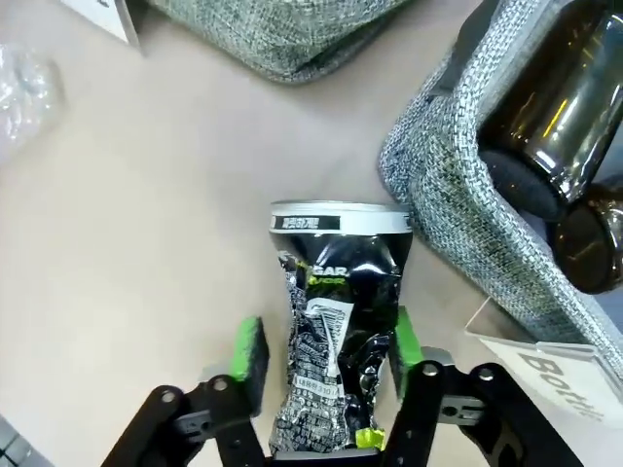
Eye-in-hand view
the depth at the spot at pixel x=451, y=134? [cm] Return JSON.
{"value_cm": 8}
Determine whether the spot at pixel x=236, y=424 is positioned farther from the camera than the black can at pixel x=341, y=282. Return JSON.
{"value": false}
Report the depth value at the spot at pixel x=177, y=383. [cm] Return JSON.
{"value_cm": 17}
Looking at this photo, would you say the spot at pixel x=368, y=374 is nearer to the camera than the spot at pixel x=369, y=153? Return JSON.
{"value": true}
